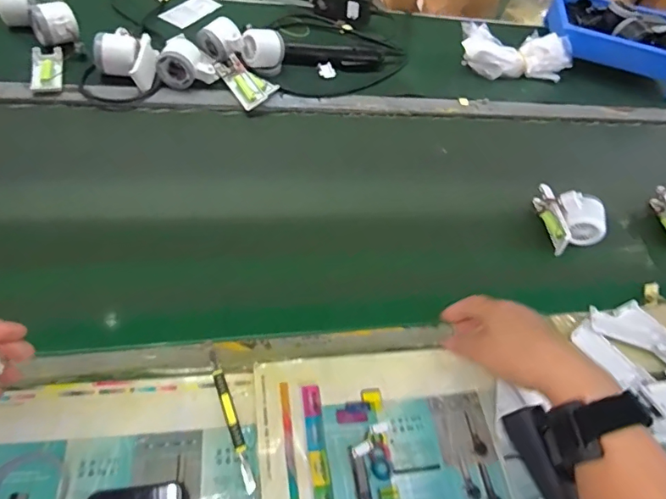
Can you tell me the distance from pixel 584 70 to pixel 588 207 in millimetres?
484

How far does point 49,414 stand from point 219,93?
527 mm

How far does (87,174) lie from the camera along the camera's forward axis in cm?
63.5

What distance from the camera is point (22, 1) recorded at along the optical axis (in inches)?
29.09

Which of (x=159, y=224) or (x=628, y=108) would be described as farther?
(x=628, y=108)

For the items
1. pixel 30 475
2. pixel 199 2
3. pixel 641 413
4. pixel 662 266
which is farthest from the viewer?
pixel 199 2

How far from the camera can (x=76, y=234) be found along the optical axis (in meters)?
0.59

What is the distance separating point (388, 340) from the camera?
537 millimetres

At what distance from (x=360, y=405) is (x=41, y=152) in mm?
527

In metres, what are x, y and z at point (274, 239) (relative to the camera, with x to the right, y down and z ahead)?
(-0.072, -0.013, 0.592)

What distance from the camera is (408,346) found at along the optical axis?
53.5 centimetres

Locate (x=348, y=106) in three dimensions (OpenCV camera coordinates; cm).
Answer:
(2.7, -24.3, 80.8)

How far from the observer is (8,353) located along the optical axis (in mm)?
324

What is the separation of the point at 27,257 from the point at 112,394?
0.23m

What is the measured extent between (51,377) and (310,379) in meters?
0.25

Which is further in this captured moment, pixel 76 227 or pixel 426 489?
pixel 76 227

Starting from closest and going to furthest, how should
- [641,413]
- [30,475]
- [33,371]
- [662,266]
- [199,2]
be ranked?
[641,413] → [30,475] → [33,371] → [662,266] → [199,2]

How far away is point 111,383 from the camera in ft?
1.51

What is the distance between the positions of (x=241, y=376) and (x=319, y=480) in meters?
0.12

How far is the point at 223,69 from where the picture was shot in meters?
0.77

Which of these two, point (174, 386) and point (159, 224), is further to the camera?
point (159, 224)

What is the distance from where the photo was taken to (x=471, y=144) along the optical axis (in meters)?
0.81

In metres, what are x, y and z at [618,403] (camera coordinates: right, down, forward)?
(0.177, 0.095, 0.299)
